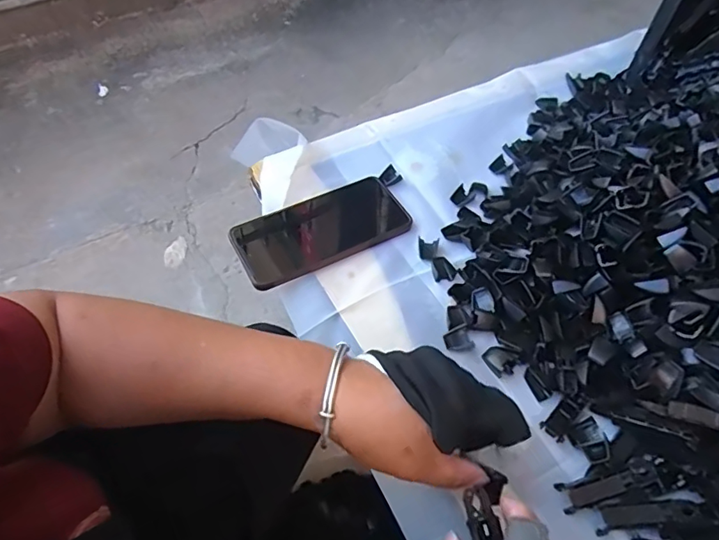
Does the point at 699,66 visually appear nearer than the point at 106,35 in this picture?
Yes

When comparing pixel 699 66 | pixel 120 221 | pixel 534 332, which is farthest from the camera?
pixel 120 221

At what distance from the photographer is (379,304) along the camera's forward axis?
0.45 metres

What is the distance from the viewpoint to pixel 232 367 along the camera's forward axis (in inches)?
12.58

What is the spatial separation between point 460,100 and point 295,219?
0.911ft

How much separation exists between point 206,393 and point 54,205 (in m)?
0.98

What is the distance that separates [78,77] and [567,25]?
1.49 metres

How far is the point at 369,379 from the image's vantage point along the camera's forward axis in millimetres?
320

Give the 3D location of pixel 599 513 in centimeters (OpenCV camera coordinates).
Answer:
(15.4, 15.6, 35.4)

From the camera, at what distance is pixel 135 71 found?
4.341 ft

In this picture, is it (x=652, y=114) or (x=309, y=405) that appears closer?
(x=309, y=405)

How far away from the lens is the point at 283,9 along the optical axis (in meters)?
1.52

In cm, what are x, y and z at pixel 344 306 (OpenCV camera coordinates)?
(-1.4, 3.0, 44.7)

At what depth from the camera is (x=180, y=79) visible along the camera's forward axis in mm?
1345

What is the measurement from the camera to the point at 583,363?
0.40m

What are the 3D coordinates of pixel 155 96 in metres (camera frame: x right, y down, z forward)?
(-0.557, -0.473, 1.311)

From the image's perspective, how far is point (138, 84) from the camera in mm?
1328

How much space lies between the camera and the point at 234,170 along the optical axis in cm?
113.2

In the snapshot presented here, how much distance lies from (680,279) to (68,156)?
125.7cm

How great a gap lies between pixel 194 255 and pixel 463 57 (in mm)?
998

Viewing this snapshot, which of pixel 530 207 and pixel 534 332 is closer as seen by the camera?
pixel 534 332

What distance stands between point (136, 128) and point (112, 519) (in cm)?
118.2

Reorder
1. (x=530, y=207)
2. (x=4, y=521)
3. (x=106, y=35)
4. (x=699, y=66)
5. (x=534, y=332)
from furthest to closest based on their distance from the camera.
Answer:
(x=106, y=35), (x=699, y=66), (x=530, y=207), (x=534, y=332), (x=4, y=521)
